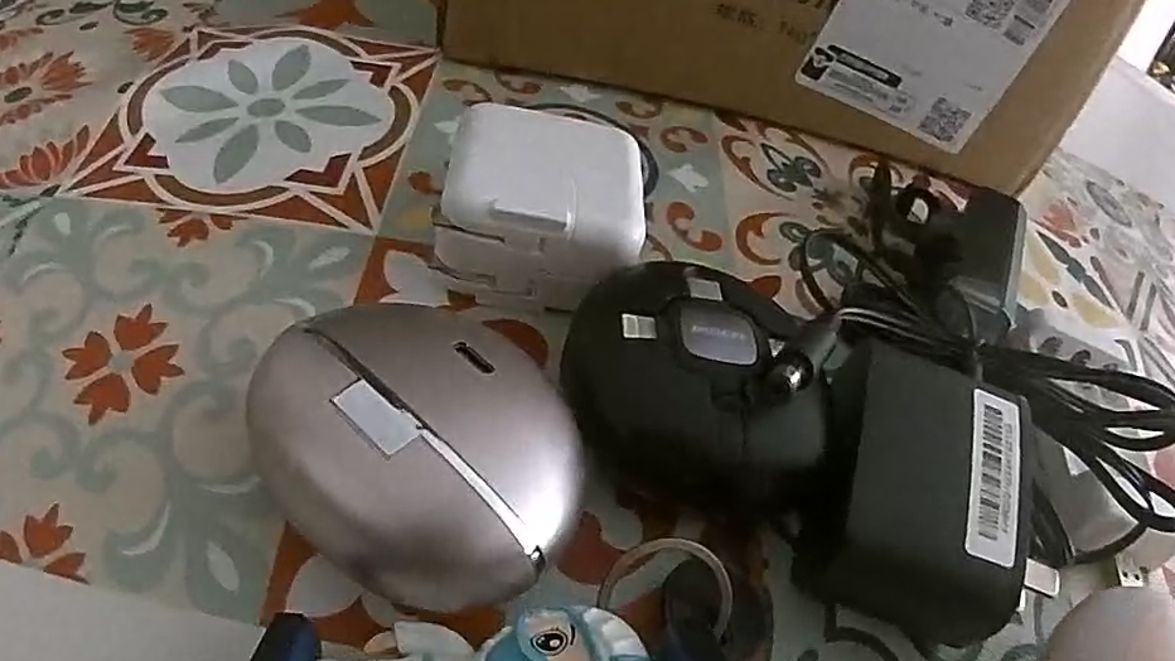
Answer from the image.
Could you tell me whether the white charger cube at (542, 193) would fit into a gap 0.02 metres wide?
No

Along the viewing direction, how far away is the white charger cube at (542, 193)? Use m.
0.159 metres

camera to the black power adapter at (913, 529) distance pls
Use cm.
12.5 centimetres

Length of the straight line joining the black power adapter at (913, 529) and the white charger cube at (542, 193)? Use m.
0.101 metres

